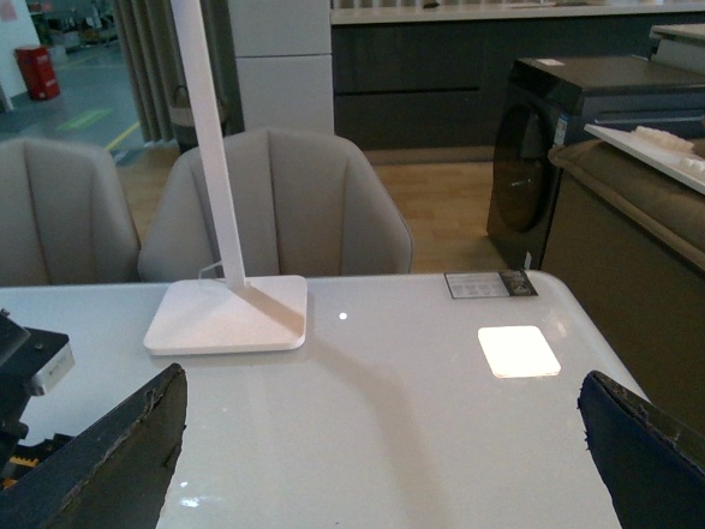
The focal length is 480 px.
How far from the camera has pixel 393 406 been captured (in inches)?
22.32

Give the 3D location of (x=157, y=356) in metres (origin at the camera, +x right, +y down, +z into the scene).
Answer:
(-0.265, 0.126, 0.642)

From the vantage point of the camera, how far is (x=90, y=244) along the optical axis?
956 mm

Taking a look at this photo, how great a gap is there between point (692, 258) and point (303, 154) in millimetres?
882

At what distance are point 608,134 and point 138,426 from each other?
1698 millimetres

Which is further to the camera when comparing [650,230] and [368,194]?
[650,230]

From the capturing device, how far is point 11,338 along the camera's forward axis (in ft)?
0.813

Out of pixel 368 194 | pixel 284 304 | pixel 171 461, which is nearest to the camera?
pixel 171 461

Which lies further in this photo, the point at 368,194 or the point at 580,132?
the point at 580,132

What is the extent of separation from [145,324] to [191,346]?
0.397ft

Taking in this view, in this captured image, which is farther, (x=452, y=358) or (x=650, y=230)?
(x=650, y=230)

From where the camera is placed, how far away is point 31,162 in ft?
3.136

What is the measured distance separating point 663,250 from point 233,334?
1116 mm

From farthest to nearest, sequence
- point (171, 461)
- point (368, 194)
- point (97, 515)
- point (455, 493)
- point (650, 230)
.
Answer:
point (650, 230) → point (368, 194) → point (455, 493) → point (171, 461) → point (97, 515)

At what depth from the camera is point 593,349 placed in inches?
25.73

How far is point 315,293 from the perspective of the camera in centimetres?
77.0

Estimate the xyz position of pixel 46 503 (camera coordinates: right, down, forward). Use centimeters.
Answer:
(-4.1, 3.2, 6.1)

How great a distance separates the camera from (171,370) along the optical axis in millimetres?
95

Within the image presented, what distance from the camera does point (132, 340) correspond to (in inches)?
26.45

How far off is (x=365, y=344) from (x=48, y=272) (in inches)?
29.88

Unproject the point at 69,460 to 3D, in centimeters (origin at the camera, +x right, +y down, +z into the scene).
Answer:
(-4.2, 2.9, 6.9)

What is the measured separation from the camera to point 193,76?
1.878ft

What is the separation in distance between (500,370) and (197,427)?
38.1cm
